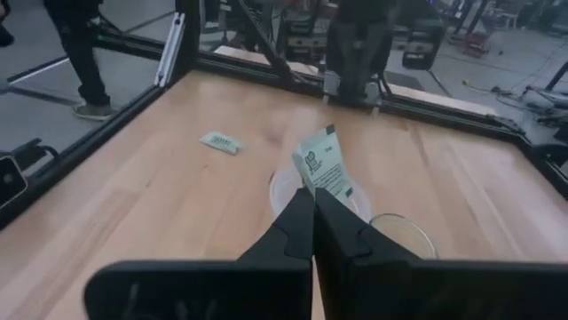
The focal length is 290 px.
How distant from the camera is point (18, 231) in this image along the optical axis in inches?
10.41

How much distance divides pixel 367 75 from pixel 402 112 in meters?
0.129

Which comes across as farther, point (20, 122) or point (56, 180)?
point (20, 122)

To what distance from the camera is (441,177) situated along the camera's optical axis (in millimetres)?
461

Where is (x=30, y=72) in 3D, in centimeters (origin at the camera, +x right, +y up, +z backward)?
(-178.1, 61.7, -202.1)

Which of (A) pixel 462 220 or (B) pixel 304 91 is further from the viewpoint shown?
(B) pixel 304 91

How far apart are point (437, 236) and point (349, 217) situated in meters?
0.337

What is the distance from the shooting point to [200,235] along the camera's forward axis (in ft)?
0.972

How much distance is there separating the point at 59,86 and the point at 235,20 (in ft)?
6.550

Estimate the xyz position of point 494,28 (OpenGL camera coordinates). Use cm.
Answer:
(307.9, 189.3, -413.2)

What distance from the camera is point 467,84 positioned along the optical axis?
3.330 m

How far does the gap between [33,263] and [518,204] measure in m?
0.612

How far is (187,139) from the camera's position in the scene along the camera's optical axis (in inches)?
16.63

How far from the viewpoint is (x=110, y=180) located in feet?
1.096

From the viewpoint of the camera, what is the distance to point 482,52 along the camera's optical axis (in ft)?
13.682

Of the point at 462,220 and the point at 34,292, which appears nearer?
the point at 34,292

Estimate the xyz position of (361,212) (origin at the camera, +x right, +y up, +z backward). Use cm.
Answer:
(8.1, -5.4, -29.6)

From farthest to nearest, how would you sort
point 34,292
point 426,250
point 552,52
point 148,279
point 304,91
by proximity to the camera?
point 552,52, point 304,91, point 426,250, point 34,292, point 148,279

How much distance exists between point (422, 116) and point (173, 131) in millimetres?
498

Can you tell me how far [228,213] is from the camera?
1.069 feet

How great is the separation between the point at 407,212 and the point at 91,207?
37.6 cm

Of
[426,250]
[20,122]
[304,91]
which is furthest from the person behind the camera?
[20,122]

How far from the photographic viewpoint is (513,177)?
50.1 cm
